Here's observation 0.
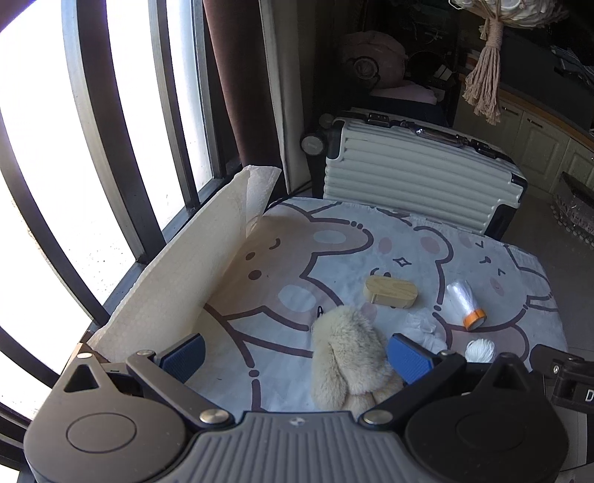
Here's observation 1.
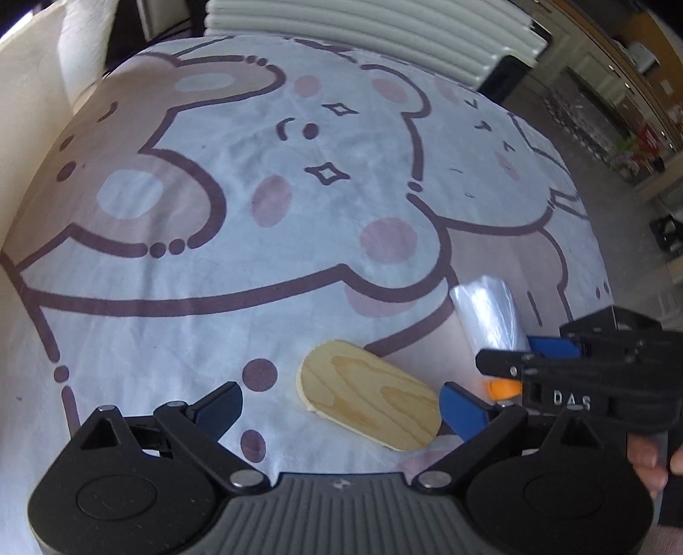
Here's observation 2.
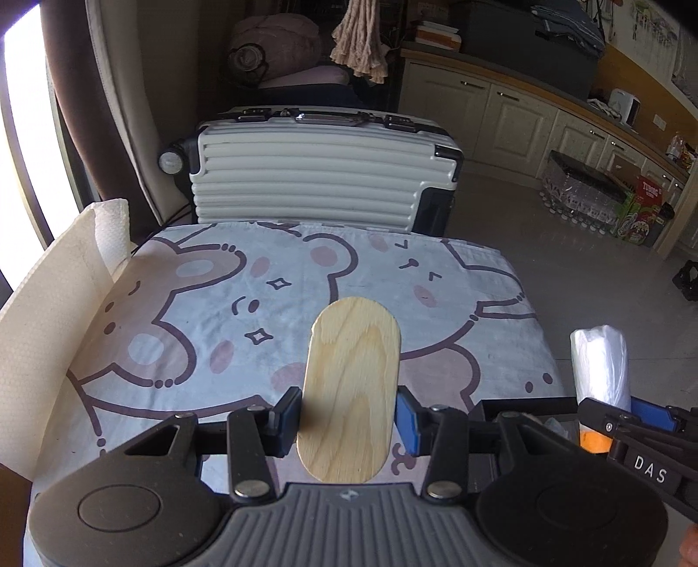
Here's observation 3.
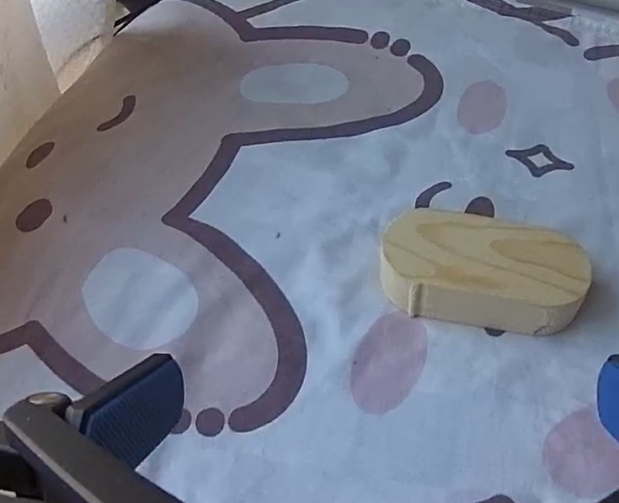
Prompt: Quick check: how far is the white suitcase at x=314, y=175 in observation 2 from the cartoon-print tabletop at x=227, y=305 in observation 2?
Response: 26.1 cm.

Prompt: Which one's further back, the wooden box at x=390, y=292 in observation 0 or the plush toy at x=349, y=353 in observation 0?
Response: The wooden box.

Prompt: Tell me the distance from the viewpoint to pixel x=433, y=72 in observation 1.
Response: 34.3 cm.

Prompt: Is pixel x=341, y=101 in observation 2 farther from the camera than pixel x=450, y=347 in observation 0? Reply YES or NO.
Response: YES.

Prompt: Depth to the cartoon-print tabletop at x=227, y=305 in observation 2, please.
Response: 44.8 cm.

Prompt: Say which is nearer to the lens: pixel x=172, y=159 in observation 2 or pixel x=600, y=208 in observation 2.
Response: Pixel x=172, y=159 in observation 2.

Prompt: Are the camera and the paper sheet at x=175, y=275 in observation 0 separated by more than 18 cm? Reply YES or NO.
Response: YES.

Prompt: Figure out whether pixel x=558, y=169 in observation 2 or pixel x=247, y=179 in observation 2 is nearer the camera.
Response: Pixel x=247, y=179 in observation 2.

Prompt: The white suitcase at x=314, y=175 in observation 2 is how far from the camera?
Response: 51.2 cm.

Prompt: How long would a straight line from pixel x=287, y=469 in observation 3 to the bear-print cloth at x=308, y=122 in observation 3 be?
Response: 19.8 cm.

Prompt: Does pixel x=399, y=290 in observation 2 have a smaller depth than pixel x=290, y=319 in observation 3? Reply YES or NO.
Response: NO.

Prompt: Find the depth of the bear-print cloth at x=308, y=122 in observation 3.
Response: 35.5 cm.

